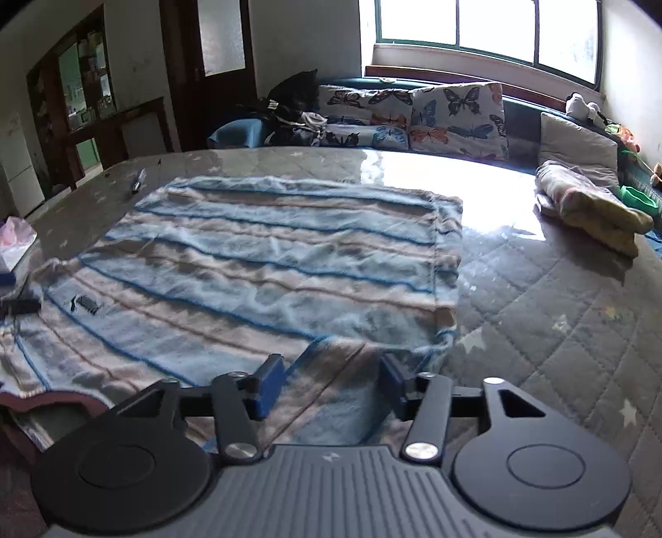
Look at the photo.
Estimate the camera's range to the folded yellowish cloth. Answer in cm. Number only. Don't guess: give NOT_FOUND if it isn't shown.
27.3

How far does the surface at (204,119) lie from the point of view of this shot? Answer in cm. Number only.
235.6

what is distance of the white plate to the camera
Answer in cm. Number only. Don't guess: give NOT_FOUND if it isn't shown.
NOT_FOUND

